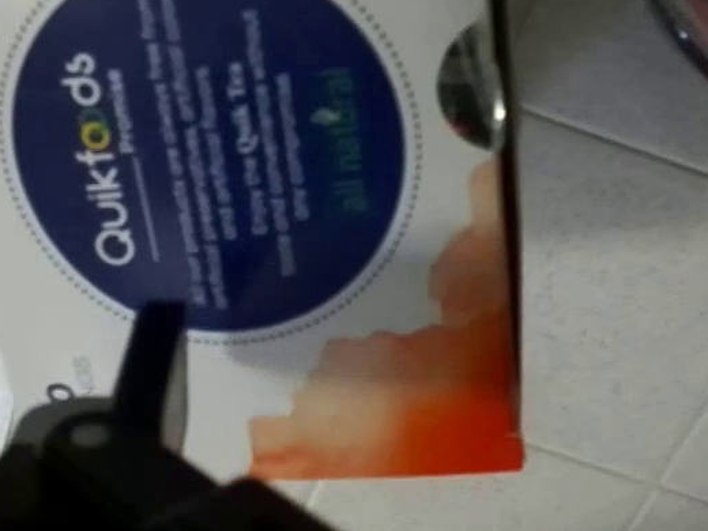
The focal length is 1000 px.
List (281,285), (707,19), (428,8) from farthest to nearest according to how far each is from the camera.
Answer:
(707,19) → (281,285) → (428,8)

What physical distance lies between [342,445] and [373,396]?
1.2 cm

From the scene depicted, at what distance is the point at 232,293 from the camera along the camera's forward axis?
172mm

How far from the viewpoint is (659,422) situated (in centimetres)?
34.7

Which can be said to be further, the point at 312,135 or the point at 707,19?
the point at 707,19

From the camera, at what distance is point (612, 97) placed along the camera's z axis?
29.5 centimetres

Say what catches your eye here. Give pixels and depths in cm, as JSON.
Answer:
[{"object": "white-tiled counter", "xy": [648, 271], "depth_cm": 32.1}]

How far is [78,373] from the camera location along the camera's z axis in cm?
18.2

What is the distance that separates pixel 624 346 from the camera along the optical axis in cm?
33.4

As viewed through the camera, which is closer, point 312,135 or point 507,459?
point 312,135

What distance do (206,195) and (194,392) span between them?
39 mm

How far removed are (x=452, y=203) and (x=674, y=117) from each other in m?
0.16

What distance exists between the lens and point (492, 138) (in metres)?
0.16

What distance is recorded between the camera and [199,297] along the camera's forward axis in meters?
0.17

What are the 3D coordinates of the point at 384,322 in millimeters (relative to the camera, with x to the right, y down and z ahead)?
(5, 10, 173)

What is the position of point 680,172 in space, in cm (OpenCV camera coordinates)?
(9.6, -2.8, 30.6)

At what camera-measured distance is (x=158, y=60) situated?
0.506ft
